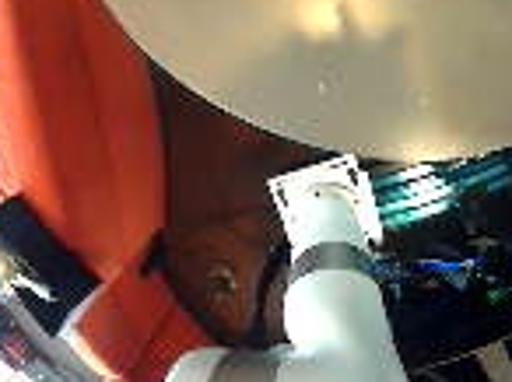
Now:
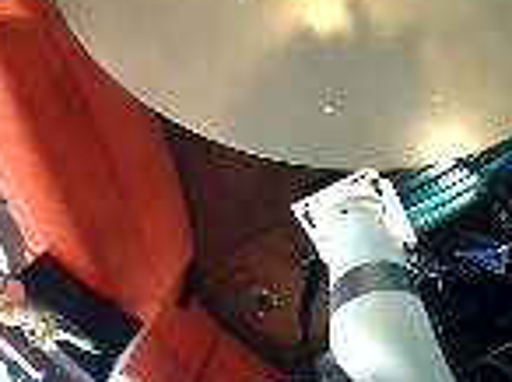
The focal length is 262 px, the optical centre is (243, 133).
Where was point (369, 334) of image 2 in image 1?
[323, 309]
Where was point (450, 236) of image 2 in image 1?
[415, 242]
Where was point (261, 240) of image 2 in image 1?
[231, 221]
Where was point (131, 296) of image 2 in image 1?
[96, 251]
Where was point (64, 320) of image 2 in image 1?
[26, 265]
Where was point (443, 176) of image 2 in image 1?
[418, 181]
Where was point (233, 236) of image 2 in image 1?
[205, 213]
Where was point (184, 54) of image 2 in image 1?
[193, 13]
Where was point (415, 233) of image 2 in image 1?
[382, 230]
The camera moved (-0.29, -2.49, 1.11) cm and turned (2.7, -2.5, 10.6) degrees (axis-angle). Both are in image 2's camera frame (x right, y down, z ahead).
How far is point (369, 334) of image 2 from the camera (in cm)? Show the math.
In image 1: (323, 309)
Lens distortion: too large to triangulate
Depth ≈ 15.5 cm
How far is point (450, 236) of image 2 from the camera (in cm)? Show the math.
In image 1: (415, 242)
Lens distortion: too large to triangulate
Depth ≈ 32.4 cm
